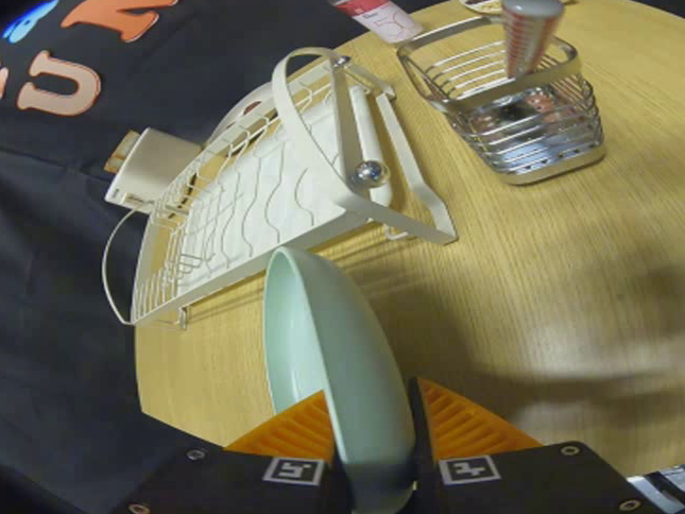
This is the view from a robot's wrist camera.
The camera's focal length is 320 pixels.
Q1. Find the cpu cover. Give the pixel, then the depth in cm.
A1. No cpu cover in view, so I can't say.

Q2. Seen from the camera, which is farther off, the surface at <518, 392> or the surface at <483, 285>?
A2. the surface at <483, 285>

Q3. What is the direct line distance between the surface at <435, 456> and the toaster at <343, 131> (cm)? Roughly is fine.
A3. I don't see a toaster.

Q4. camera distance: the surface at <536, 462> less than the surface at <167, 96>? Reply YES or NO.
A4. YES

